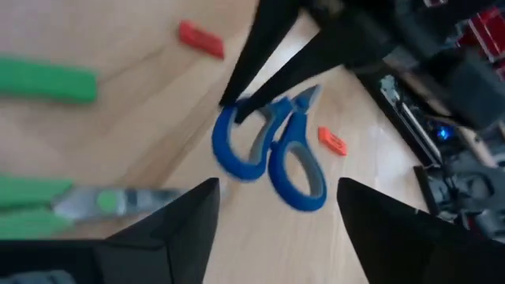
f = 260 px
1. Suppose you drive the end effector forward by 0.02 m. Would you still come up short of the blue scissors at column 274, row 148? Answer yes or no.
yes
